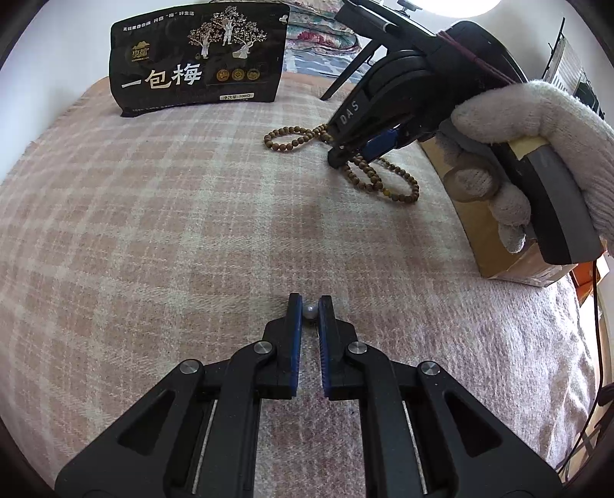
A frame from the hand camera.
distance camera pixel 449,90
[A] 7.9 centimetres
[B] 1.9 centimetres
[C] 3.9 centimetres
[A]
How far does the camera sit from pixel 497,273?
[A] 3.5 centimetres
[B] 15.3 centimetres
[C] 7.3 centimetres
[B]
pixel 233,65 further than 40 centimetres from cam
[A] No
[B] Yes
[A]
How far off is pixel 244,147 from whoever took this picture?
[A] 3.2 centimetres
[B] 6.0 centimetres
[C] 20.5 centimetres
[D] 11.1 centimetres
[C]
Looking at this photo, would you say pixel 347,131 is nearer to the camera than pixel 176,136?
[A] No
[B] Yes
[B]
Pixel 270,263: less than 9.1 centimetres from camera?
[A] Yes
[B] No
[B]
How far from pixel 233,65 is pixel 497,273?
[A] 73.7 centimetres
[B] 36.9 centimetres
[B]
